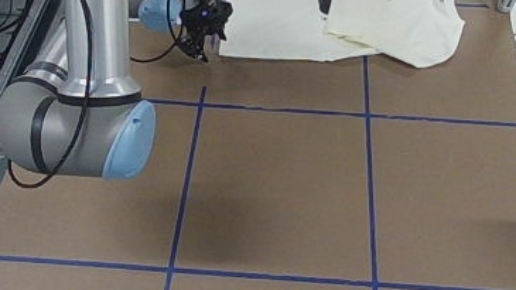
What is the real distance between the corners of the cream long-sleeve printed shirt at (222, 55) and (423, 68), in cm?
51.1
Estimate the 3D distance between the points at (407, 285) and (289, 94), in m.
0.517
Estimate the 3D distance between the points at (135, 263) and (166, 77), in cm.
47.7
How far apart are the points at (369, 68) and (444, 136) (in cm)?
25.6
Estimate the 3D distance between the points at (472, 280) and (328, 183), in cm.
34.1
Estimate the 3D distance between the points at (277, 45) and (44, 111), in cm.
74.3
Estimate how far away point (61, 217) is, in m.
1.089
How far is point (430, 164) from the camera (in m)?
1.164
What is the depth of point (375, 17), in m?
1.421
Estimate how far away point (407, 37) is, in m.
1.388
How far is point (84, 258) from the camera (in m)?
1.036
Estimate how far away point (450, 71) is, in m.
1.320
